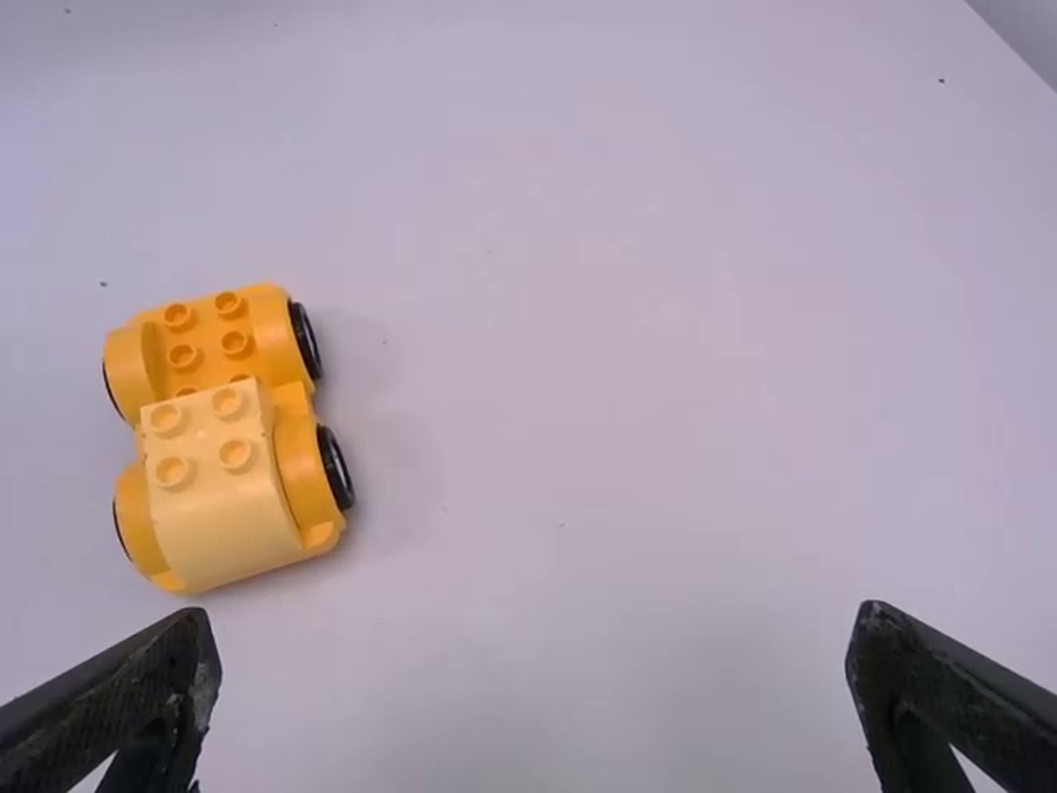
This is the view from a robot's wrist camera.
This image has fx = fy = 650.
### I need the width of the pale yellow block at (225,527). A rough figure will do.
0.03 m

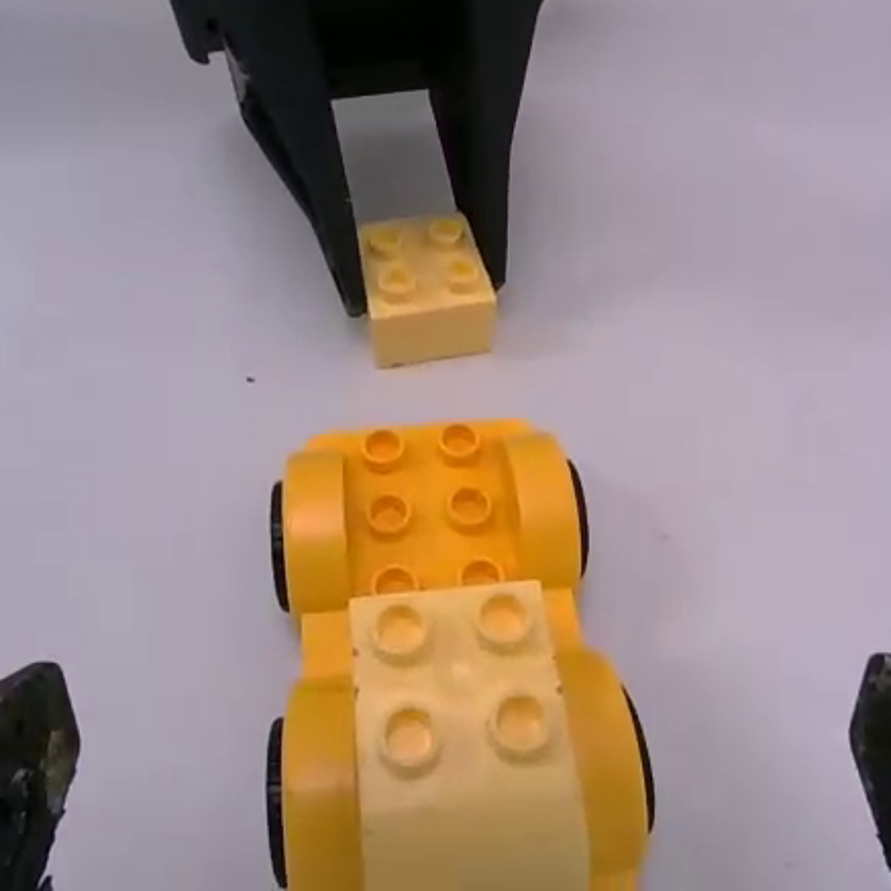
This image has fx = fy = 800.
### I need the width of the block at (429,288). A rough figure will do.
0.03 m

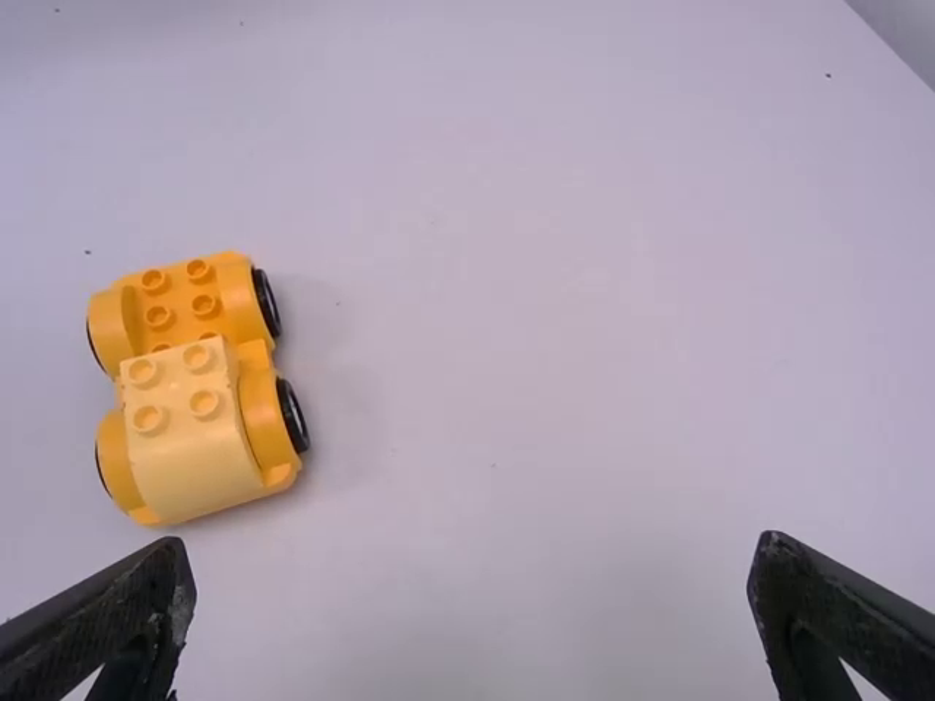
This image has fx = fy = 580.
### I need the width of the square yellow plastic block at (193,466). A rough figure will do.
0.03 m

